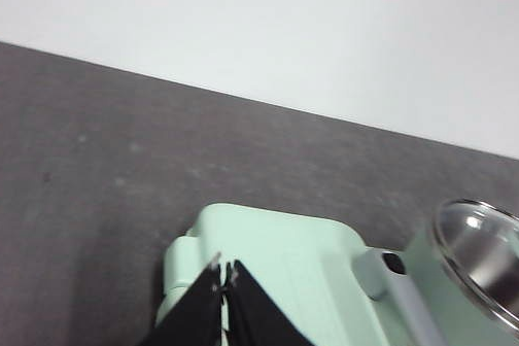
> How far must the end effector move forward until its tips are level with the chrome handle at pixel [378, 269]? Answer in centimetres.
20.1 centimetres
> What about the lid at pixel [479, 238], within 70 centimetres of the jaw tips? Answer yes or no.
yes
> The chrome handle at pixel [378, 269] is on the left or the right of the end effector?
right
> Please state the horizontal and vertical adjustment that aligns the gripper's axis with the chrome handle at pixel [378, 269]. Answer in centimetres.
right by 12.0 centimetres and down by 13.5 centimetres
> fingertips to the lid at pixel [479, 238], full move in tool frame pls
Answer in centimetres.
right by 23.7 centimetres, down by 14.7 centimetres and forward by 27.2 centimetres
